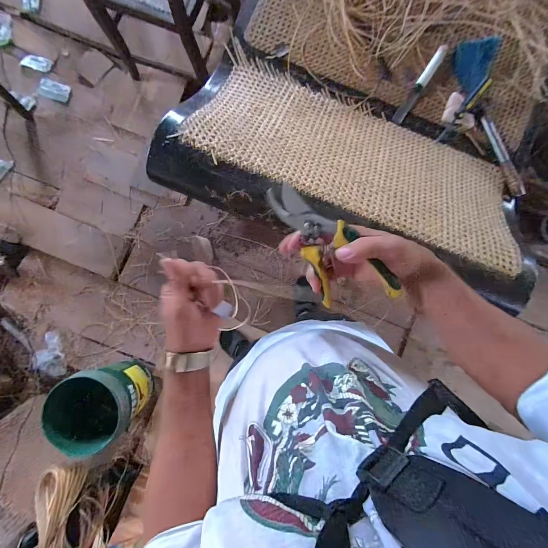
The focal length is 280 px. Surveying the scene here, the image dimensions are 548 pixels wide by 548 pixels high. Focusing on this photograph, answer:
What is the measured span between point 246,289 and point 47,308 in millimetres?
966

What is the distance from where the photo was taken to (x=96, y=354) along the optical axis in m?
1.333

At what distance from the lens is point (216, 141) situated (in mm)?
511

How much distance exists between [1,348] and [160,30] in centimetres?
169.3

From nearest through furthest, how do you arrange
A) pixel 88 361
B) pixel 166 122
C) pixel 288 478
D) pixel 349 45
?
pixel 288 478 → pixel 166 122 → pixel 349 45 → pixel 88 361

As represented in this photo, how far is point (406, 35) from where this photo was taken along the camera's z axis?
0.635m

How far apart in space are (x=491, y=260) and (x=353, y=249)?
38.1cm

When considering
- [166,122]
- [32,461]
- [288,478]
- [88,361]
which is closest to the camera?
[288,478]

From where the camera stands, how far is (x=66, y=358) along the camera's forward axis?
51.29 inches

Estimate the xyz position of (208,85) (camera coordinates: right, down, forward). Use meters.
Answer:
(-0.144, -0.415, 0.608)

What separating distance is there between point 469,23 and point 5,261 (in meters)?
1.848

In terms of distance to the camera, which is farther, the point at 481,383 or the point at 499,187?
the point at 499,187

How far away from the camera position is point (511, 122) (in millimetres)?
648

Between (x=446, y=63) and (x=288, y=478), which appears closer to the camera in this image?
(x=288, y=478)

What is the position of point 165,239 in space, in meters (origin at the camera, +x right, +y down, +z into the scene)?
(-0.527, -0.170, 1.345)

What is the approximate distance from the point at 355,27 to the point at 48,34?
1659mm

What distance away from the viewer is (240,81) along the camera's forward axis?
2.055ft

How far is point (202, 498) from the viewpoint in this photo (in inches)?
12.89

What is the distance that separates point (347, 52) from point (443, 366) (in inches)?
26.78

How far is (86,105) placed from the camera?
140.5 cm

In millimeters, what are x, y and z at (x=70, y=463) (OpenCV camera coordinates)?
(-776, 720, 1052)

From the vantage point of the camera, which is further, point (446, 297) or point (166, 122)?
point (166, 122)

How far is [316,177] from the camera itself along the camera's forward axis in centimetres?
52.5
